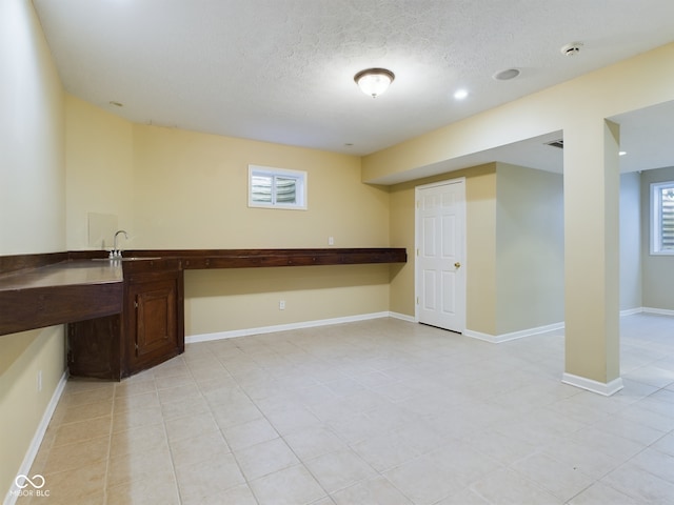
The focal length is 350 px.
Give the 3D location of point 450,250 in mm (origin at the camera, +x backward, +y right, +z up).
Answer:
(-4781, 1543, 22)

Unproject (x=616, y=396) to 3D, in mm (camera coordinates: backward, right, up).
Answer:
(-2736, 2181, -1122)

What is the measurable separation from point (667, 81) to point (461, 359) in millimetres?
2765

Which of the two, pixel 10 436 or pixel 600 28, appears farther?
pixel 600 28

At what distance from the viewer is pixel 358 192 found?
5574 millimetres

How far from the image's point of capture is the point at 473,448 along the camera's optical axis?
6.61 feet

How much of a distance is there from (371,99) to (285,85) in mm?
826

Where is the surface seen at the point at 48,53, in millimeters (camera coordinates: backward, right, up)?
(-2520, -2069, 1434)

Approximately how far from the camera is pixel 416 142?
4.46m

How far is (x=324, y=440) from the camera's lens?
211 centimetres

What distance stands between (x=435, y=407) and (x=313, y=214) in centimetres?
328

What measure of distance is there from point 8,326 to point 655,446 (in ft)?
10.3

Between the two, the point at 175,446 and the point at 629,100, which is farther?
the point at 629,100

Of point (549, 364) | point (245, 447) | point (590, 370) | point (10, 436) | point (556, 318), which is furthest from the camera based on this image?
point (556, 318)

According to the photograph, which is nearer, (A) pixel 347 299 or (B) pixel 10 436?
(B) pixel 10 436

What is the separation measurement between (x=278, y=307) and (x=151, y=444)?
111 inches

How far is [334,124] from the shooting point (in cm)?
405

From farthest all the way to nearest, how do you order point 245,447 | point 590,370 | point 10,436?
1. point 590,370
2. point 245,447
3. point 10,436

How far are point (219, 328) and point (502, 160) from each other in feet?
13.2

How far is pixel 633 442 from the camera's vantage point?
2.09 m

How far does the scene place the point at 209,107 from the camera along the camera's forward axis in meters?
3.55

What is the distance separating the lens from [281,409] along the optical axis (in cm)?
251

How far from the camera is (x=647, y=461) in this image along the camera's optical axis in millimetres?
1906
